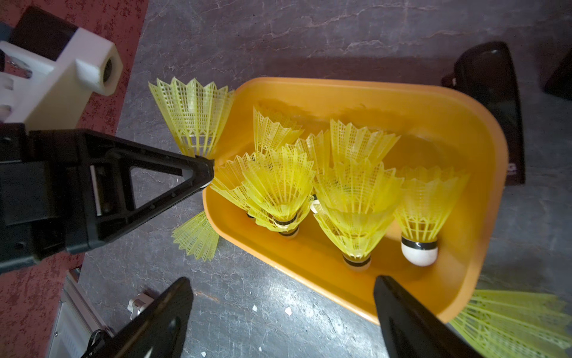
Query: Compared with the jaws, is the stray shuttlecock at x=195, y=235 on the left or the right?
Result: left
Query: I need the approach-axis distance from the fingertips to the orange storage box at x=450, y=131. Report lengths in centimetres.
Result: 9.7
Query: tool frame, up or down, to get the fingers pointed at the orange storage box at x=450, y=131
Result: up
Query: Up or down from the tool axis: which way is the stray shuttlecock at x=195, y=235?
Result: down
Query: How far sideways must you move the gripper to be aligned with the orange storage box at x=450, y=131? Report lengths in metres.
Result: 0.133 to the right
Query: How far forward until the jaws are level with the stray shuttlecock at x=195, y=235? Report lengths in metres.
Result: 0.138
